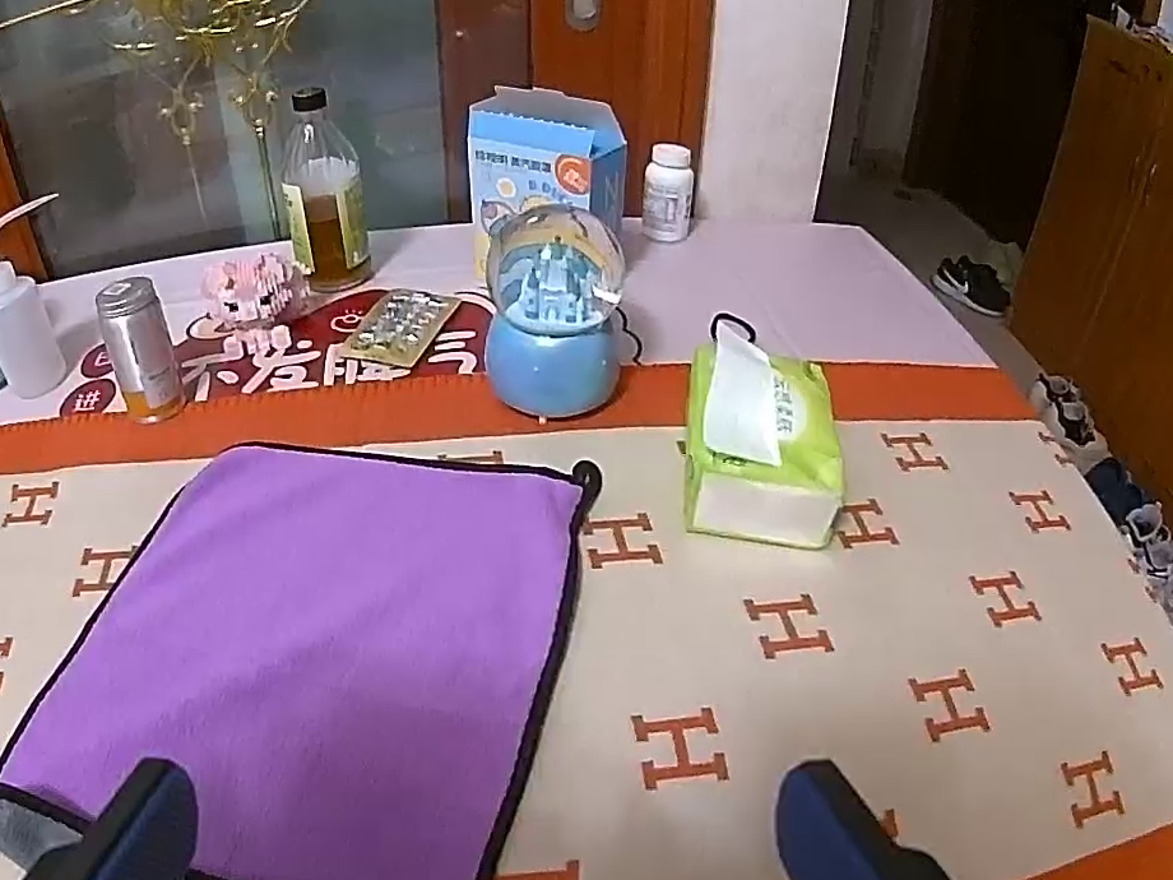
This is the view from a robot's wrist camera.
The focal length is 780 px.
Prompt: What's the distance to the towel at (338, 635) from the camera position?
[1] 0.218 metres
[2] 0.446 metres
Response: [2] 0.446 metres

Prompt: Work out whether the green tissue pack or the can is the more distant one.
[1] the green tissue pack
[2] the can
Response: [2] the can

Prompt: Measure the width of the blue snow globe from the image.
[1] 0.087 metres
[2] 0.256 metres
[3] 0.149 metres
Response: [1] 0.087 metres

